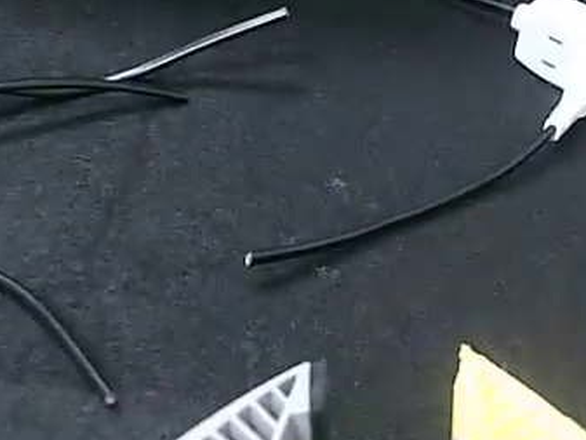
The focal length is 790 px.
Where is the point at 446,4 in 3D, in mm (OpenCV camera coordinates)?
(68, -96, 350)

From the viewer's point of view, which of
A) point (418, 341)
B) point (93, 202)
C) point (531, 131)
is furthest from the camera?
point (531, 131)

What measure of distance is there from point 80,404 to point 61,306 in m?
0.03

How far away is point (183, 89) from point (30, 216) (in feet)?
0.26

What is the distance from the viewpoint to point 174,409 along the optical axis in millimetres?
207

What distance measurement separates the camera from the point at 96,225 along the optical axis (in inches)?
9.78

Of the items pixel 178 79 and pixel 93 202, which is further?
pixel 178 79

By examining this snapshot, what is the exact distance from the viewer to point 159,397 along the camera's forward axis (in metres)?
0.21

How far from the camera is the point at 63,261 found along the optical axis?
23.8cm

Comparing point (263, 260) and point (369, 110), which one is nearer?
point (263, 260)

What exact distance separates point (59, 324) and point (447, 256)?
0.383 feet

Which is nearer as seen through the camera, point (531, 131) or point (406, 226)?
point (406, 226)

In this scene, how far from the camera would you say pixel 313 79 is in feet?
1.01

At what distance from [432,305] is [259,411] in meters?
0.13

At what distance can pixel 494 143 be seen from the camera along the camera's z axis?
0.944 feet

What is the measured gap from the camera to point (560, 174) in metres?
0.28

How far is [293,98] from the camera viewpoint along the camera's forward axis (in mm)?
297

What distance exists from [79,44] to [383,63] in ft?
0.38

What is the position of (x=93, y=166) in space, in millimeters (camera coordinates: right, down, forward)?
(-65, -18, 266)

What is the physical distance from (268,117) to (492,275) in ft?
0.33

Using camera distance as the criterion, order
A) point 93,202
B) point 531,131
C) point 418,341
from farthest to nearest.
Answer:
point 531,131
point 93,202
point 418,341

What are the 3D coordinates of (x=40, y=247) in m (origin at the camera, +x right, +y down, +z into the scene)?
(-0.074, 0.008, 0.241)

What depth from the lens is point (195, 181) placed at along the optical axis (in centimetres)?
26.4
